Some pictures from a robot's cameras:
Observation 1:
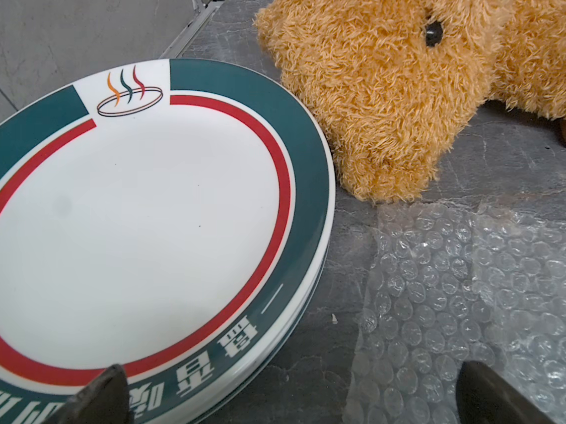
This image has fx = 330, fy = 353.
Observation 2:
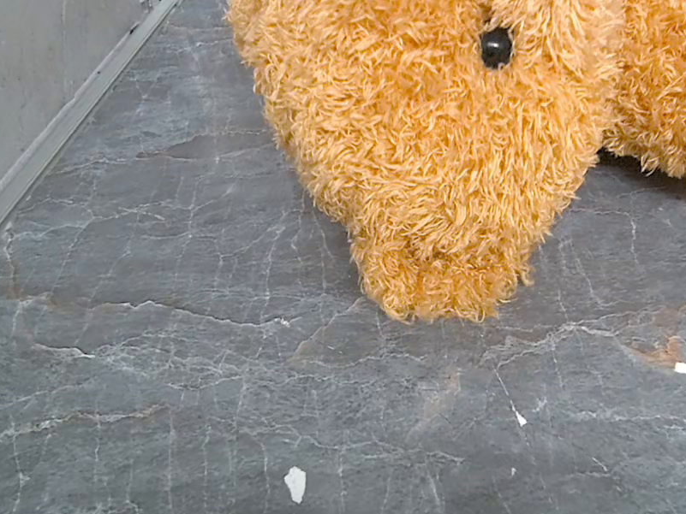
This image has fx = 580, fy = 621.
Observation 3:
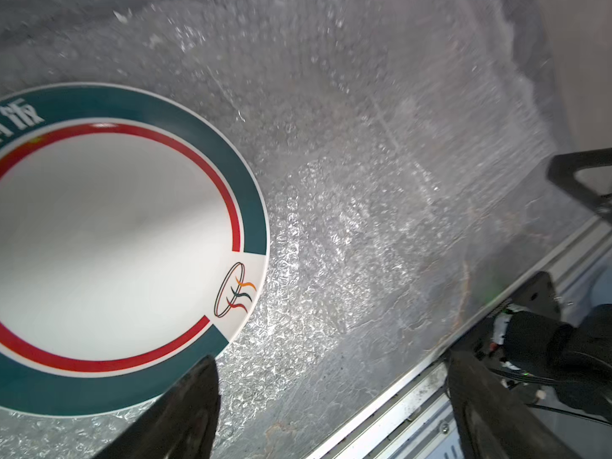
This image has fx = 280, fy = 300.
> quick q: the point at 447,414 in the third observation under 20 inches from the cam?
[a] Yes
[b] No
a
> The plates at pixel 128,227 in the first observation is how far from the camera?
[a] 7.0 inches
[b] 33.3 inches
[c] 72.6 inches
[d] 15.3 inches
a
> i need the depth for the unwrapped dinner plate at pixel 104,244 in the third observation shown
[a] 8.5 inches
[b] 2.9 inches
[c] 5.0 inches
a
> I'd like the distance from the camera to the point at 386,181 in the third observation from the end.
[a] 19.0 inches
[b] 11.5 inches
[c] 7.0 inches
c
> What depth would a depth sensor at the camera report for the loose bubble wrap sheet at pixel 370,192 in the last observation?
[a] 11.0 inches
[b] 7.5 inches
a
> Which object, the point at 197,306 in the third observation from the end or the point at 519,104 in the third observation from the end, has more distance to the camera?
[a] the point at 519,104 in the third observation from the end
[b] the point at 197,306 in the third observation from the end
a
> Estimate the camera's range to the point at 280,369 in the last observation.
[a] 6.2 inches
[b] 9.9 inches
b
